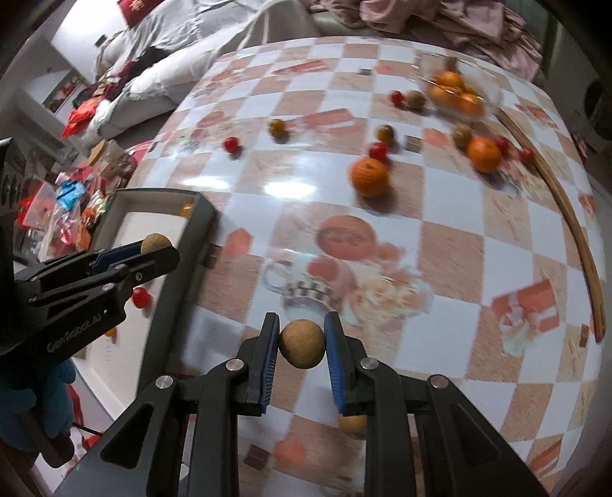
Question: Distance of the spot at (197, 298) from the lens? (Unit: cm) No need to be exact.
Answer: 22

Question: What's the z-distance of the spot at (255, 83) from the camera? (Unit: cm) No need to be exact.
Answer: 32

Question: What depth would a depth sensor at the camera report for the spot at (428, 88)? (Unit: cm) No need to be exact.
Answer: 20

